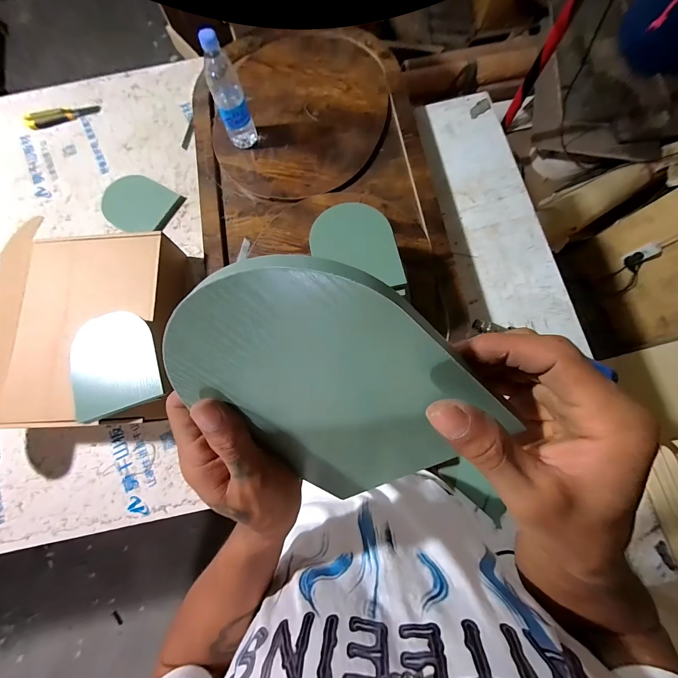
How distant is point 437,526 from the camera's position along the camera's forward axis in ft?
0.959

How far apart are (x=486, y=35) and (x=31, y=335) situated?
244.9 centimetres

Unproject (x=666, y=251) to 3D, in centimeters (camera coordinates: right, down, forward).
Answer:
(141.9, -37.9, 129.6)

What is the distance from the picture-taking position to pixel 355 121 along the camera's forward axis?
0.747 m

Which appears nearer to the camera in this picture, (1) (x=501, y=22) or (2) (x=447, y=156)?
(2) (x=447, y=156)

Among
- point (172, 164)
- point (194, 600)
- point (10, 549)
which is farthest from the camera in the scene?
point (172, 164)

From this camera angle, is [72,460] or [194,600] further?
[72,460]

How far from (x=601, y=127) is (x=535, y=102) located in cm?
32.0

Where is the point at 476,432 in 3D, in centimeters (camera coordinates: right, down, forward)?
(5.9, 4.0, 12.8)

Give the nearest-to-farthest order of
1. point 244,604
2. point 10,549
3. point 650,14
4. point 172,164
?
point 244,604, point 10,549, point 172,164, point 650,14

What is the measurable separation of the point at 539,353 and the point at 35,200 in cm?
113.8

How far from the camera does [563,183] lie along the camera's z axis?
1.532m

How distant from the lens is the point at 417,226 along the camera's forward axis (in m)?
0.690

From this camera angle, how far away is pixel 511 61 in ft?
4.936

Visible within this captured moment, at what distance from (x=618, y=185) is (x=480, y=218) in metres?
1.095

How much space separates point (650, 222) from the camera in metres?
1.258

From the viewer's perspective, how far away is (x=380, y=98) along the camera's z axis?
752mm

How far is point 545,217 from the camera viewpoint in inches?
55.82

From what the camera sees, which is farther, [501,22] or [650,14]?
[501,22]

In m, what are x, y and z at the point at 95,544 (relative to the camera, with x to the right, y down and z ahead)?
(-1.055, 0.892, 1.296)

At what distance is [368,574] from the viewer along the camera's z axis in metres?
0.242

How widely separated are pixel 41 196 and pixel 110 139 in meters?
0.227

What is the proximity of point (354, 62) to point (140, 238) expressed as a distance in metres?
0.695
